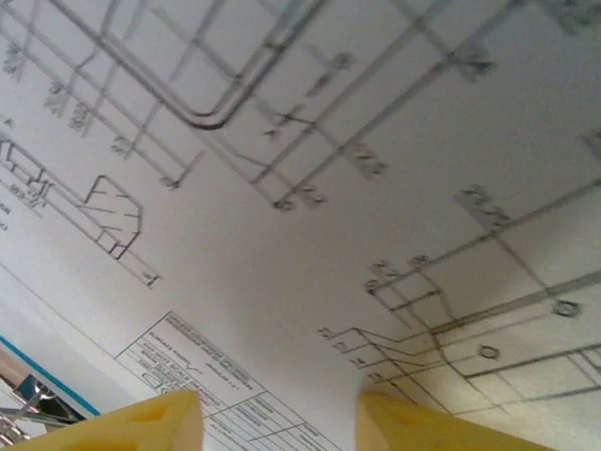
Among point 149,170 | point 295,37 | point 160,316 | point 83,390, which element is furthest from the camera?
point 83,390

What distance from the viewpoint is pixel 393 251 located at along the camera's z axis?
0.067 m

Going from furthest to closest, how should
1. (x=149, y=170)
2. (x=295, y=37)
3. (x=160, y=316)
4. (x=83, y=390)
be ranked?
(x=83, y=390)
(x=160, y=316)
(x=149, y=170)
(x=295, y=37)

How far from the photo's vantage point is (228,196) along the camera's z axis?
0.238ft

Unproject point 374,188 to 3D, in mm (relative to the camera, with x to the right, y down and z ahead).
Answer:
(9, -5, 62)

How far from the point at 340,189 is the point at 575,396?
0.047m

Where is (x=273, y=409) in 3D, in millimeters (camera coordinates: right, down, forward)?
(-6, 43, 109)

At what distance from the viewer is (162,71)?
63 mm

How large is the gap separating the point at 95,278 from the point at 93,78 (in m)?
0.051

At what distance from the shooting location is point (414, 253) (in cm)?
6.6

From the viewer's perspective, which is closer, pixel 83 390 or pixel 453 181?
pixel 453 181

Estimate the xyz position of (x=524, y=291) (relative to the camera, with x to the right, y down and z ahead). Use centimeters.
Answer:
(2.9, 0.9, 6.3)

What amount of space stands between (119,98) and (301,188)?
0.099 ft

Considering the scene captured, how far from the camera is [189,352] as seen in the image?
4.23 inches

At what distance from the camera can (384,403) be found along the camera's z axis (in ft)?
0.272

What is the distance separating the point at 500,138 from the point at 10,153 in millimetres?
85

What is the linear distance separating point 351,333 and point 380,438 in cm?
1.7

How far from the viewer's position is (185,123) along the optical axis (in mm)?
67

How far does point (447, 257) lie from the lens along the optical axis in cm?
6.4

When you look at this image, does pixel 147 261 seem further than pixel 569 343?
Yes

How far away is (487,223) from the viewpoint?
5.9cm

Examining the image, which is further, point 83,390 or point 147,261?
point 83,390

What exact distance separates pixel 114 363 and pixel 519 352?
0.339 ft
